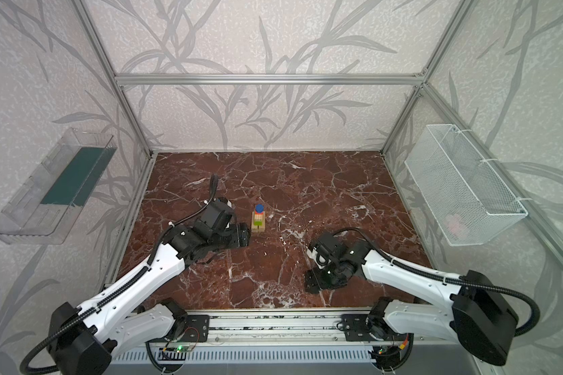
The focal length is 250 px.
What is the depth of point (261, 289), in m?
0.83
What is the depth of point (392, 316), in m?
0.62
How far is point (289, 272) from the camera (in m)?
0.87
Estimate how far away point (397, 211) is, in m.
1.03
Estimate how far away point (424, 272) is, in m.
0.49
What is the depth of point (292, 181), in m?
1.13
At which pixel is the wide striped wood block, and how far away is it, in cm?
(258, 217), 92.2 cm
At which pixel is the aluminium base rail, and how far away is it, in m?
(293, 328), 0.765 m
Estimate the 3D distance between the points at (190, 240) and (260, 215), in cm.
42.6
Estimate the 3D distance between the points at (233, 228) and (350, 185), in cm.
65.6
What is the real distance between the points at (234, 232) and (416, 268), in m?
0.43
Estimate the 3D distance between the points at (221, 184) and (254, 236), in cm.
29.0
